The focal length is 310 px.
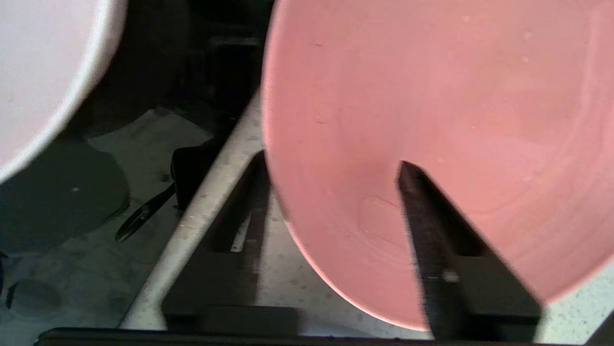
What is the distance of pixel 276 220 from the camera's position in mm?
141

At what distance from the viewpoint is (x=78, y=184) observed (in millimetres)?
110

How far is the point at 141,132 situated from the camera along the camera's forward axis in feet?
0.369

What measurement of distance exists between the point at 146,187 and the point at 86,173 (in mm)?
20

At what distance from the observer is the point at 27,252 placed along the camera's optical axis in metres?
0.112

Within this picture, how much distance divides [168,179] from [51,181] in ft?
0.125

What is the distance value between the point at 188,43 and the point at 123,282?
97 mm

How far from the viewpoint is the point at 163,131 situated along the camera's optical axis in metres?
0.115

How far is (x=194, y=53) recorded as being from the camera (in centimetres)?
11.0

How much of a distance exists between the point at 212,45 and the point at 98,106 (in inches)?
1.76

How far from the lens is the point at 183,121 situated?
0.115 m

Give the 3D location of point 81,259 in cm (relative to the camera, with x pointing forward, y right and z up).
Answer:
(12.0, -8.8, -3.2)

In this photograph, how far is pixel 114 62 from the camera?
0.103 m

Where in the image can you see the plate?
(431, 86)

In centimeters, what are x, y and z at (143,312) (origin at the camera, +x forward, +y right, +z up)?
(13.0, -6.9, -5.7)
